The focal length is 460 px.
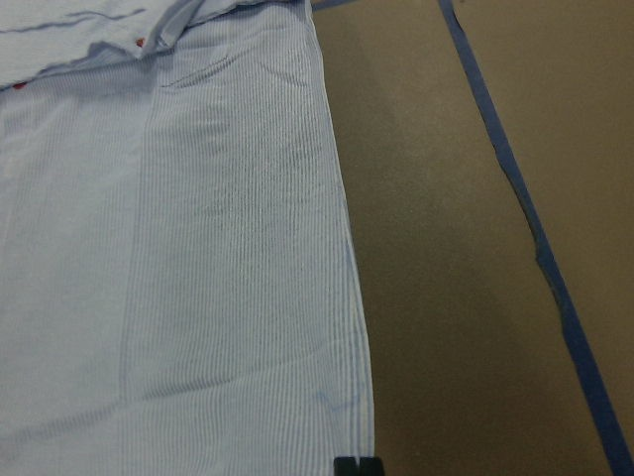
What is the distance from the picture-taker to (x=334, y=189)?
0.29 metres

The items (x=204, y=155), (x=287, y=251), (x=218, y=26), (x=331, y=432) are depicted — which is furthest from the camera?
(x=218, y=26)

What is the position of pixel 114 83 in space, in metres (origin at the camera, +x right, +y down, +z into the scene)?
(-0.168, -0.126, 0.378)

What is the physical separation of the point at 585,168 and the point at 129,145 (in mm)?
306

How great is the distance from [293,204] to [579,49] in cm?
22.0

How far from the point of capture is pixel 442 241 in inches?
10.32

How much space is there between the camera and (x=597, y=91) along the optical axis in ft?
0.95

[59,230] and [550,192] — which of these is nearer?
[550,192]

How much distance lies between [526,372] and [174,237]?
21.7cm

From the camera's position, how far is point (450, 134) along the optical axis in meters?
0.29

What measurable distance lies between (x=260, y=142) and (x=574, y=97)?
206 mm

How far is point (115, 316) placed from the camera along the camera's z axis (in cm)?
27.5

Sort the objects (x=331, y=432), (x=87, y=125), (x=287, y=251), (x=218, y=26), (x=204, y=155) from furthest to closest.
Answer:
(x=218, y=26) > (x=87, y=125) > (x=204, y=155) > (x=287, y=251) > (x=331, y=432)

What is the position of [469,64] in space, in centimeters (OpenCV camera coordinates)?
(10.5, -11.9, 31.9)

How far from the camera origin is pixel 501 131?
0.29 metres

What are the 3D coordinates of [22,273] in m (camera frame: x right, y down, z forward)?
(-0.198, 0.024, 0.305)

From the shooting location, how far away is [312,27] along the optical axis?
35.6 centimetres

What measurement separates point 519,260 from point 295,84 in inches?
7.83

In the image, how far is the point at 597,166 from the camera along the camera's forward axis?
266mm

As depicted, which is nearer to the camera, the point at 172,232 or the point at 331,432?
the point at 331,432

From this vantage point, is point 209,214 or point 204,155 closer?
point 209,214

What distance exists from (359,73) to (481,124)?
97 mm

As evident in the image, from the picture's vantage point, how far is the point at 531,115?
0.29 meters
